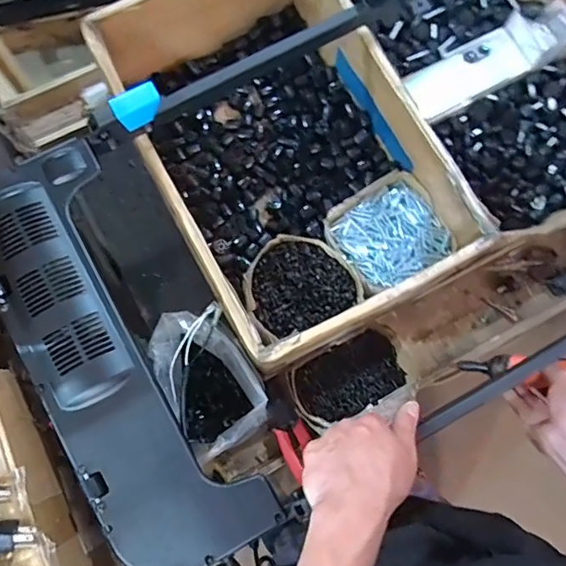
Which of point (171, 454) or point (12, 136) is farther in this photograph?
point (12, 136)

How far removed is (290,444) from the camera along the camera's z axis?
29.36 inches

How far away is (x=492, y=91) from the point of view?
0.821 metres

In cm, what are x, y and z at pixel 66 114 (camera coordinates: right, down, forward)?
(-37.8, -29.1, 90.2)

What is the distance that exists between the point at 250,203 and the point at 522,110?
18.19 inches

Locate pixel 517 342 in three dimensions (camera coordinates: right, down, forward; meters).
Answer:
(0.550, 0.142, 1.207)

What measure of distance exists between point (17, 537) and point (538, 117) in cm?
90.9

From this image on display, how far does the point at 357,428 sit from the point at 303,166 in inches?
18.15

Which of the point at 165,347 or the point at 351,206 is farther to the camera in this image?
the point at 351,206

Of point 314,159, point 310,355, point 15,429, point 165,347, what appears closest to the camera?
point 15,429

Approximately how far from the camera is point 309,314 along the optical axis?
0.723 m

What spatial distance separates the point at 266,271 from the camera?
73.2 centimetres

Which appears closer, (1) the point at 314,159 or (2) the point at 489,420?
(1) the point at 314,159

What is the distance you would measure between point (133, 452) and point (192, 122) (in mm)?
524

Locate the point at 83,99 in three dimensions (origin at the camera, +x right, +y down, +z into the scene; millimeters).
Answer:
(-345, -315, 897)

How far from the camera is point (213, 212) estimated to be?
79.3 centimetres

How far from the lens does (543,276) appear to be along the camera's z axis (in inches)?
33.49

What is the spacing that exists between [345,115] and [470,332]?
402 millimetres

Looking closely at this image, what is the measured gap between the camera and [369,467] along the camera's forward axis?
0.463 meters

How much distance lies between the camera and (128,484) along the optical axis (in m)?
0.513

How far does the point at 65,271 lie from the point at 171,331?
0.144 m

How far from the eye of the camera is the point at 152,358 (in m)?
0.621

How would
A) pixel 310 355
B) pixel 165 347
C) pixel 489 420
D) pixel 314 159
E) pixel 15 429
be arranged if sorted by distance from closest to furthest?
pixel 15 429 → pixel 165 347 → pixel 310 355 → pixel 314 159 → pixel 489 420
